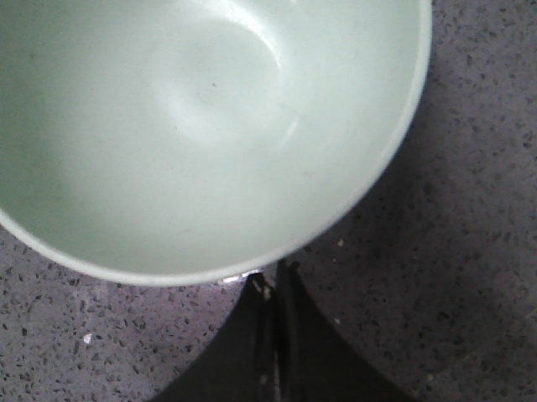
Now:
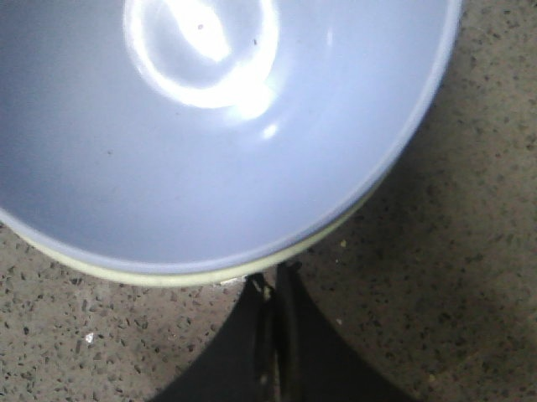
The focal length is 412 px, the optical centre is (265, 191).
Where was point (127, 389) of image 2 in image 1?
[125, 389]
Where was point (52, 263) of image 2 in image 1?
[49, 264]
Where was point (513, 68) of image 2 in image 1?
[510, 66]
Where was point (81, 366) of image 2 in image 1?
[80, 367]
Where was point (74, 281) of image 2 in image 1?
[71, 282]
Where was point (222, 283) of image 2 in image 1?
[220, 283]
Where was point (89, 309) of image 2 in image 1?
[87, 310]
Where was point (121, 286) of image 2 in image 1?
[118, 286]
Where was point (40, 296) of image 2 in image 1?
[38, 297]
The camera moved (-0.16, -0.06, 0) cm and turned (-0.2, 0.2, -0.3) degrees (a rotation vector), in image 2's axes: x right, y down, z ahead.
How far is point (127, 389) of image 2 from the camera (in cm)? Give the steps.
Same point in image 1: (125, 389)
Lens distortion: small
Without the rotation = (125, 389) rotated by (0.2, -0.2, 0.3) degrees = (123, 387)
Parallax in x = 123 - 127 = -4 px, too small to triangulate
Depth ≈ 15.7 cm
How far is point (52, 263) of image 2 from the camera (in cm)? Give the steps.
Same point in image 1: (49, 264)
Lens distortion: small
Without the rotation = (49, 264) rotated by (0.2, -0.2, 0.3) degrees = (47, 262)
Parallax in x = 47 - 52 = -5 px, too small to triangulate
Depth ≈ 16.3 cm
